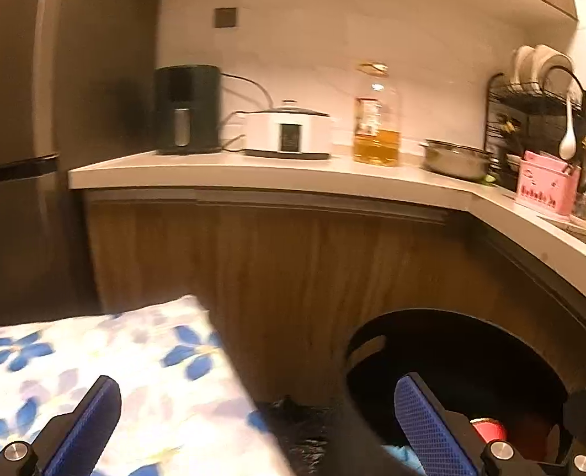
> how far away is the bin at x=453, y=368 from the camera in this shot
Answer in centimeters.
It's about 33.7 centimeters away.
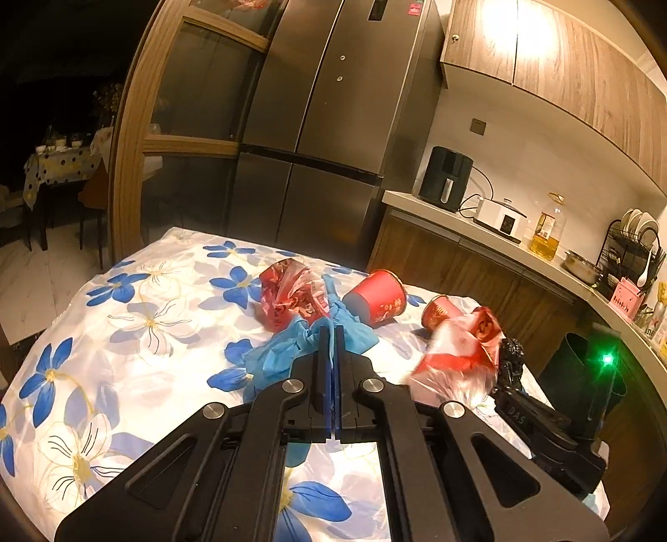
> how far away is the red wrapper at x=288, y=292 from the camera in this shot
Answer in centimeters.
It's about 27.8 centimeters away.
